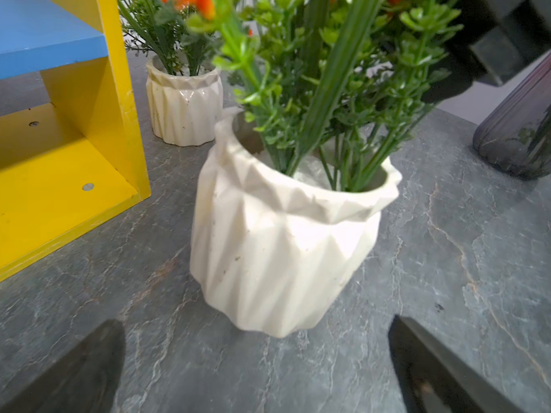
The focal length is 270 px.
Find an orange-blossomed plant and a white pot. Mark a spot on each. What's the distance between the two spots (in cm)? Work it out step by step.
Orange-blossomed plant: pixel (328, 11), depth ≈ 9.5 cm
White pot: pixel (282, 236), depth ≈ 11.6 cm
Difference across the image ≈ 7.8 cm
Depth difference = 11.6 − 9.5 = 2.1 cm
Straight-line distance = √(difference across the image² + depth difference²) = √(7.8² + 2.1²) = 8.1 cm
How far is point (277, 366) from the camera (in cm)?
18.5
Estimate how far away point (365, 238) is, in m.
0.12
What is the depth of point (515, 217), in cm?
32.0
